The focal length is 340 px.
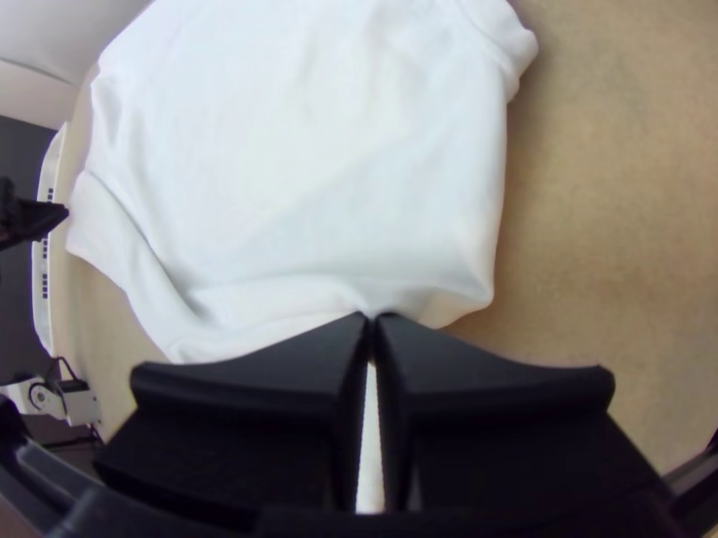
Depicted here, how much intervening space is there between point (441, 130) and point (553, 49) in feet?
0.251

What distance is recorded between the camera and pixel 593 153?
0.120m

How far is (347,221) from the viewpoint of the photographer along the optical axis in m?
0.171

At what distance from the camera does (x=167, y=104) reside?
0.278 metres

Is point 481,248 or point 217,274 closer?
point 481,248

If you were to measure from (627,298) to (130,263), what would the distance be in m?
0.363

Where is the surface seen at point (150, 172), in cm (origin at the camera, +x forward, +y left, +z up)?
(27.2, 20.0, 8.5)

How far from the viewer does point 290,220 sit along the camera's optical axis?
0.618 feet

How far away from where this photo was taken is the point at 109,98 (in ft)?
1.214

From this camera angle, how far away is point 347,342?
0.073m

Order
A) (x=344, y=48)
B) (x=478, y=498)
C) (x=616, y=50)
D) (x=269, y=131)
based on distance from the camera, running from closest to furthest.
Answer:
(x=478, y=498) → (x=616, y=50) → (x=344, y=48) → (x=269, y=131)

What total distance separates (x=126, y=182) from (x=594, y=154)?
0.393 metres

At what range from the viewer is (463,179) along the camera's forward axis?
14.0 cm

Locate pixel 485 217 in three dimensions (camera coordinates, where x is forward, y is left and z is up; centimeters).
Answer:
(13.6, -5.3, 2.1)

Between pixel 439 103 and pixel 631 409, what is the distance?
0.575ft

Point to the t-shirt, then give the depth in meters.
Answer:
(315, 180), 0.181 meters

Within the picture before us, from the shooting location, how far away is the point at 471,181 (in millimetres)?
137

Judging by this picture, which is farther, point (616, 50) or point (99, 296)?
point (99, 296)
